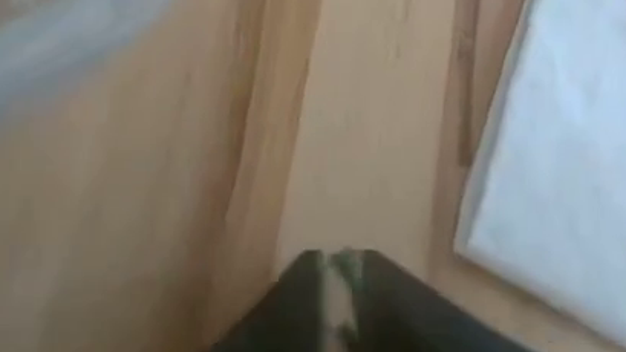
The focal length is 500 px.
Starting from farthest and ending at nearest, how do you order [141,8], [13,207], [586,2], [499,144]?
[586,2]
[499,144]
[141,8]
[13,207]

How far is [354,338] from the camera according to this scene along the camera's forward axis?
11.2cm

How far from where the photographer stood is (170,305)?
10.4 cm

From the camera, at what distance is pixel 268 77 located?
0.416 ft

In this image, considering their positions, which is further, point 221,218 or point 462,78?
point 462,78

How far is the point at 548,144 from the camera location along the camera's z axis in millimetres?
148

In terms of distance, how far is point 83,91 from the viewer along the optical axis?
109mm

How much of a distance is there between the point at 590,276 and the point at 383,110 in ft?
0.246

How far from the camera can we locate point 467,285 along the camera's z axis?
0.134 metres

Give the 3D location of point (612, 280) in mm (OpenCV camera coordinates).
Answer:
(86, 30, 144)

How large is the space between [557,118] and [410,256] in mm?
66

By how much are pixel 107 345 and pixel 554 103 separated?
139mm

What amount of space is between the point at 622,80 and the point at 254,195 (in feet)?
0.429

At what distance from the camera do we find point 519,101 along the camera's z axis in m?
0.148

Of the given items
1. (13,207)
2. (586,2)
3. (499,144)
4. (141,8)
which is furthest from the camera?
(586,2)

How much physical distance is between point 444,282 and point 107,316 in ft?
0.272

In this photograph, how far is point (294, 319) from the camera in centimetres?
7.2

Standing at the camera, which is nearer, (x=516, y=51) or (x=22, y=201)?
(x=22, y=201)

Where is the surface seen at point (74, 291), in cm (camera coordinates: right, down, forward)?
(-4.8, 2.3, 9.8)

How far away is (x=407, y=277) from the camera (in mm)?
90

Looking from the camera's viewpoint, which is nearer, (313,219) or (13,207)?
(13,207)

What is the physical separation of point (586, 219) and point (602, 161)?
0.068 ft

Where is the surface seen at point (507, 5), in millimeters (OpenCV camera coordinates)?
(65, -57, 168)
